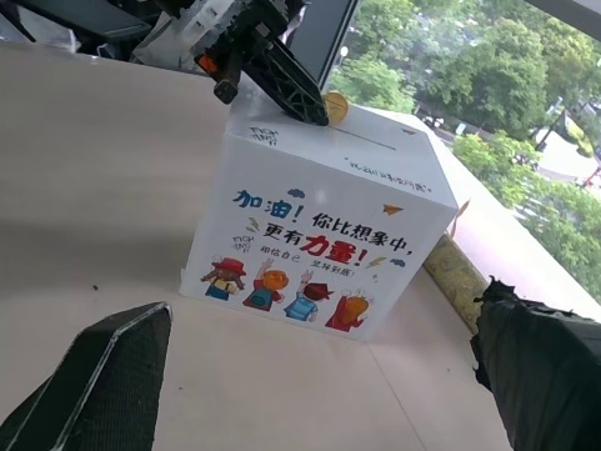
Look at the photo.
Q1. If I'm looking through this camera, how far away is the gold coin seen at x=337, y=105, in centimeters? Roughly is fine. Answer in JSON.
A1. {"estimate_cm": 37}

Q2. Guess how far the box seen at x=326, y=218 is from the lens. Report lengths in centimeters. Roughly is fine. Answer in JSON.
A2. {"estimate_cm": 34}

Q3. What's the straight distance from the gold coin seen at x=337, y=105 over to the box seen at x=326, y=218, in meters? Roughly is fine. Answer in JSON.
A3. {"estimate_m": 0.10}

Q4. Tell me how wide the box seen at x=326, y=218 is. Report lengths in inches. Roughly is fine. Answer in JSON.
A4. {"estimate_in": 6}

